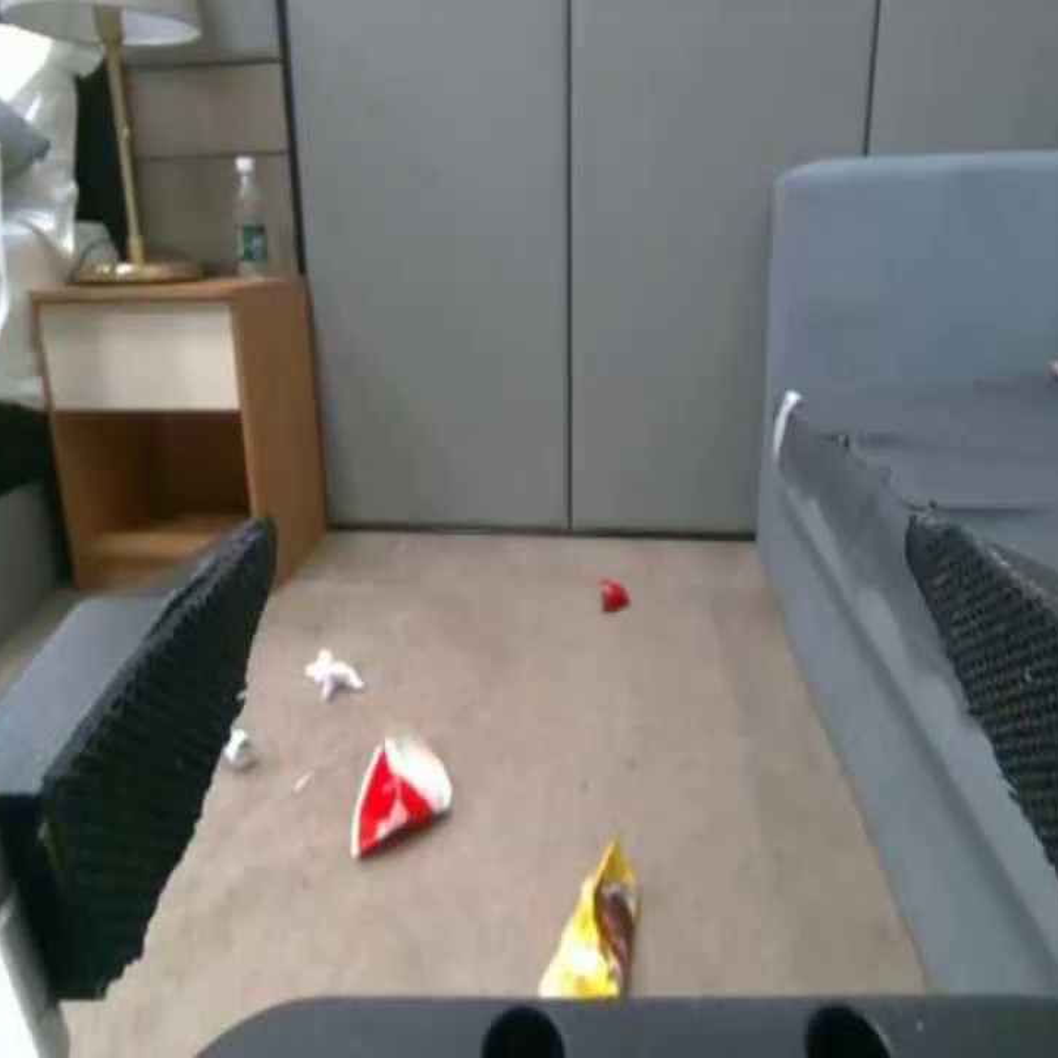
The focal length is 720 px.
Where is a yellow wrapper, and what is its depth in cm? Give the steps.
Position in the image: (597, 927)
Edges: (572, 914), (633, 941)
Apparent size = √((633 − 572)² + (941 − 914)²) = 67 px
Real size ≈ 5.9 cm
Depth = focal length × real size ÷ apparent size = 720 × 5.9 ÷ 67 = 63.4 cm
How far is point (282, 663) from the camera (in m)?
1.090
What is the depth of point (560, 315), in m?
1.404
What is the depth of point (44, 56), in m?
1.305
